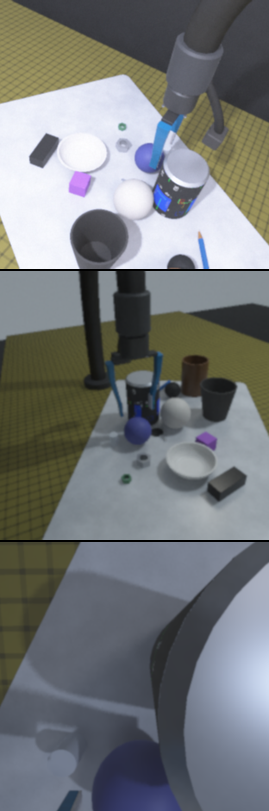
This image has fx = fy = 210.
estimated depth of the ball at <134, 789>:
4 inches.
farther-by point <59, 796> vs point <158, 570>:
1 inch.
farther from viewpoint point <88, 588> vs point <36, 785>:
Point <36, 785>.
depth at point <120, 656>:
6 inches.
